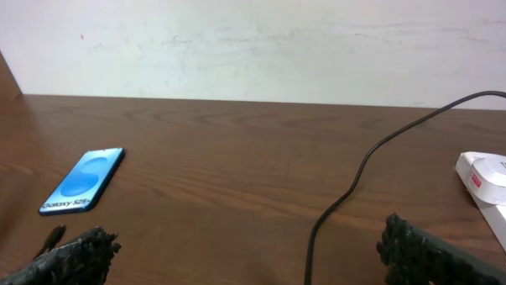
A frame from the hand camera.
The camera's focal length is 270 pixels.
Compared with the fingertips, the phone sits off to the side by 0.233 m left.
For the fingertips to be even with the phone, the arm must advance 0.249 m.
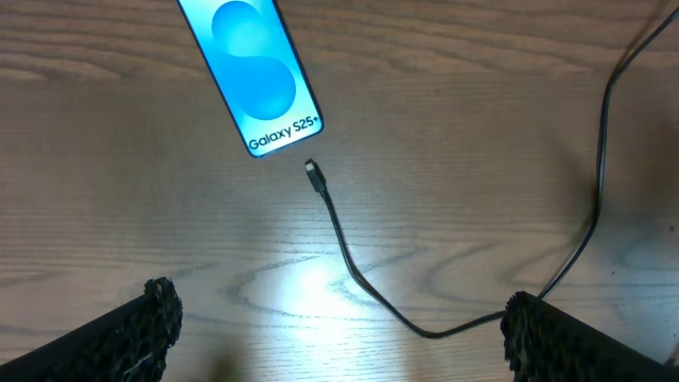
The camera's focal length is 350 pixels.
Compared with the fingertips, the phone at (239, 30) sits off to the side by 0.086 m left.
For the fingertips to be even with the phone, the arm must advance 0.248 m.
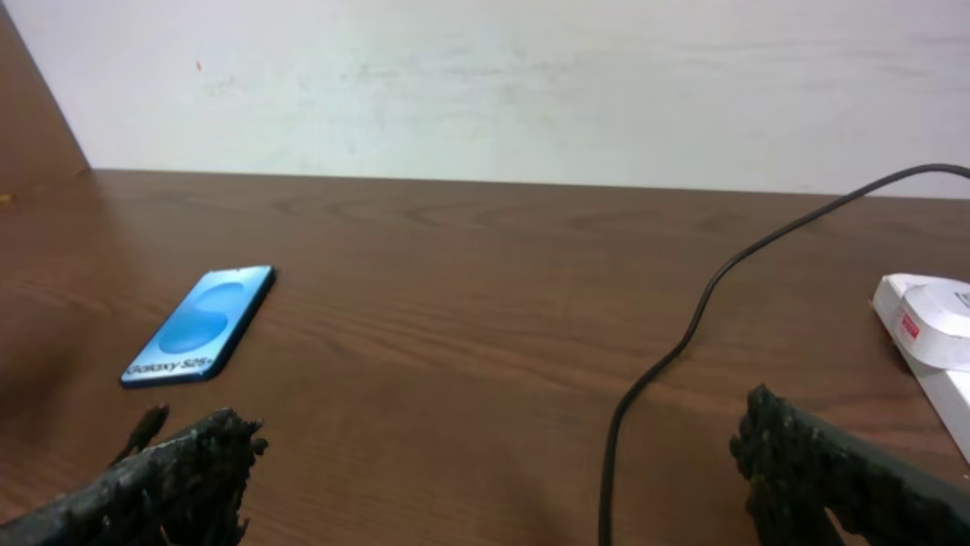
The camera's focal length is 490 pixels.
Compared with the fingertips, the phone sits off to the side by 0.233 m left.
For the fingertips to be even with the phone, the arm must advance 0.251 m.
